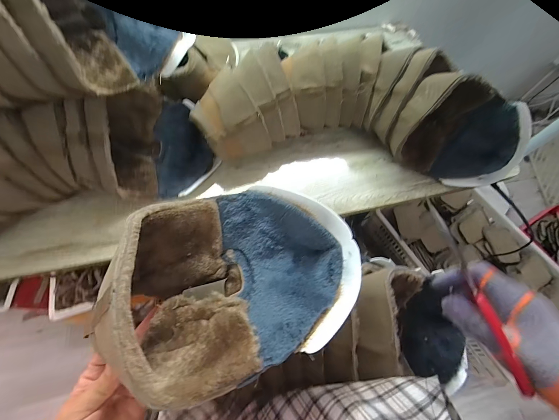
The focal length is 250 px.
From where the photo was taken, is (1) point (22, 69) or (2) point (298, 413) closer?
(2) point (298, 413)

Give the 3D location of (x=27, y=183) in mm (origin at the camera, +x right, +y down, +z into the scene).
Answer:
(-389, -40, 378)

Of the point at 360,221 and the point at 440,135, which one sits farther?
the point at 360,221

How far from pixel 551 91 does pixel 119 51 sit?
189.9cm

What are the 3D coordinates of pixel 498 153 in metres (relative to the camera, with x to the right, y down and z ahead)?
(0.435, -0.112, 0.487)

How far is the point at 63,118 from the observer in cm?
37.5

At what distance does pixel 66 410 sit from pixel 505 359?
1.219 feet

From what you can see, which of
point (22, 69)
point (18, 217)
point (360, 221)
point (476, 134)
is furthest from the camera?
point (360, 221)

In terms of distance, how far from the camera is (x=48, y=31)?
291mm

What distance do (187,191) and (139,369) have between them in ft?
1.11

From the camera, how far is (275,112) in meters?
0.46

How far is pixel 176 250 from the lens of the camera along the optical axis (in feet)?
0.91

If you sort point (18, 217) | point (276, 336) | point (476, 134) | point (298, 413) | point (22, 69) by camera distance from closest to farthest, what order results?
1. point (276, 336)
2. point (298, 413)
3. point (22, 69)
4. point (18, 217)
5. point (476, 134)

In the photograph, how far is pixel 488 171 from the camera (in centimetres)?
50.3

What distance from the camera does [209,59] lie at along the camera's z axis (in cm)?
54.6

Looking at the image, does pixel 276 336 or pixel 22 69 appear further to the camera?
pixel 22 69

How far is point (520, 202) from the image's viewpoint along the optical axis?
129.2 centimetres

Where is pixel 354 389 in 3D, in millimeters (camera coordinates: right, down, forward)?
(79, 187, 256)

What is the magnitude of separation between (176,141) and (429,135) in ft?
1.71

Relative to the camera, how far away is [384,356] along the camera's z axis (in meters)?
0.28

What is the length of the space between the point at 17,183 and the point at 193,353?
1.278 feet

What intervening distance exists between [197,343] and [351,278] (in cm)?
16.7

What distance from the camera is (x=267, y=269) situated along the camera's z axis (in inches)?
10.45
